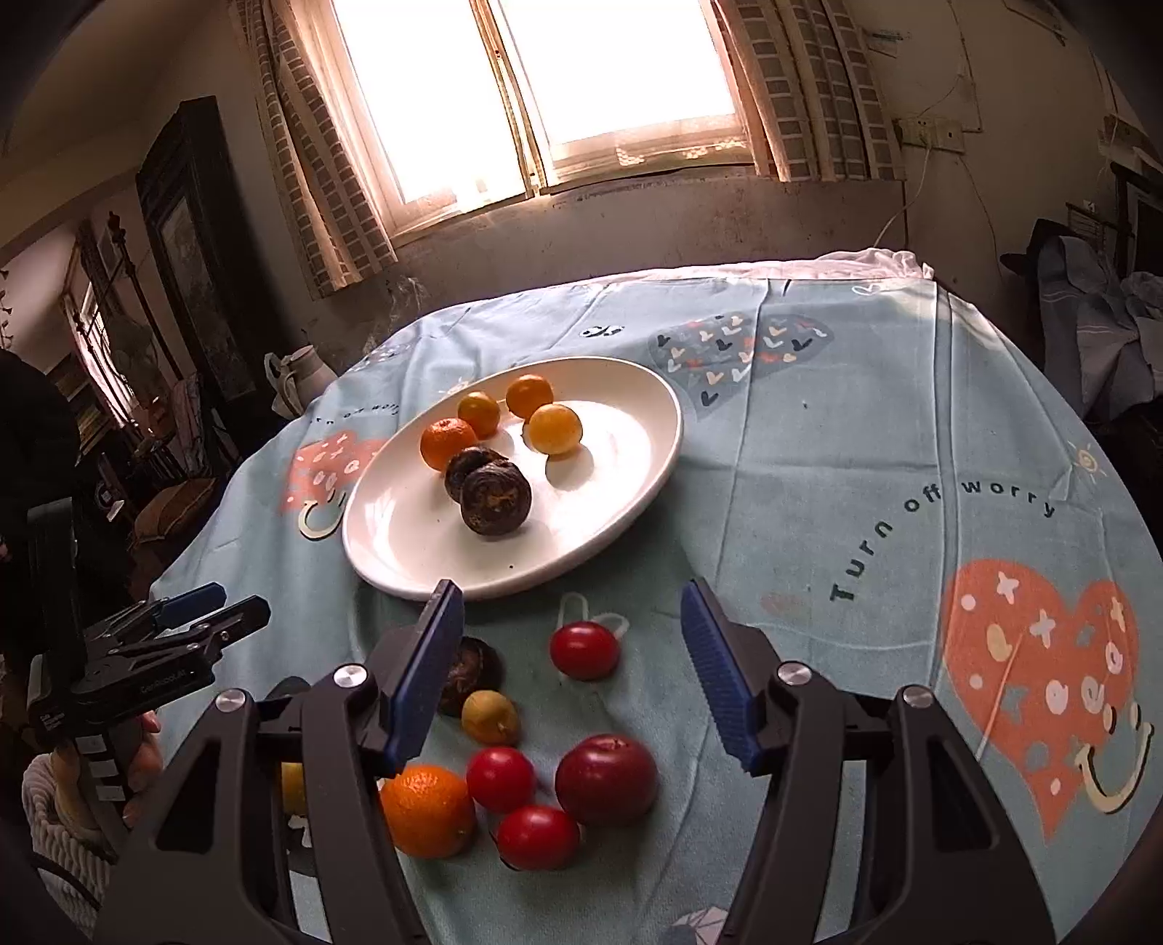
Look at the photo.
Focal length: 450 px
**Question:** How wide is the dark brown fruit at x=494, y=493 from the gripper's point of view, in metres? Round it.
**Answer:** I'd put it at 0.05 metres.

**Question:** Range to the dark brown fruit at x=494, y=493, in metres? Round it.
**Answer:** That's 0.27 metres.

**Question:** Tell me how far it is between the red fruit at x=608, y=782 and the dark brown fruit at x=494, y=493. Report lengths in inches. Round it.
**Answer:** Just about 7 inches.

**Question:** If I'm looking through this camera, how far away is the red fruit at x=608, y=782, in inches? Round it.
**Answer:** Estimated at 5 inches.

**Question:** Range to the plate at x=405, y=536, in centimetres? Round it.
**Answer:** Close to 31 centimetres.

